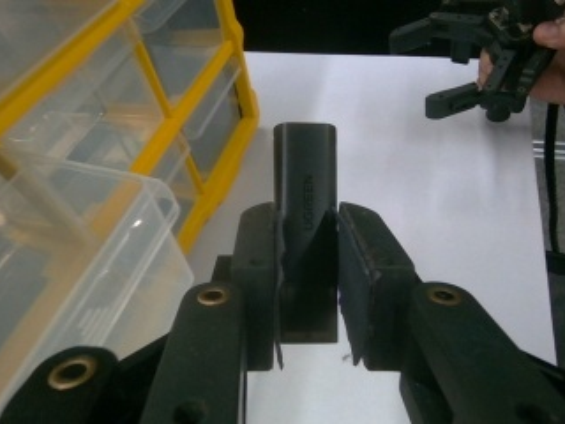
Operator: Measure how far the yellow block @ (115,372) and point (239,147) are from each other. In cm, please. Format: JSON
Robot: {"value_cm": null}
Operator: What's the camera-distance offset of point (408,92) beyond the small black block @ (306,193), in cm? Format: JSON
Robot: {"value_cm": 38.8}
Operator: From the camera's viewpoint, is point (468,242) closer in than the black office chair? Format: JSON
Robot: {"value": null}
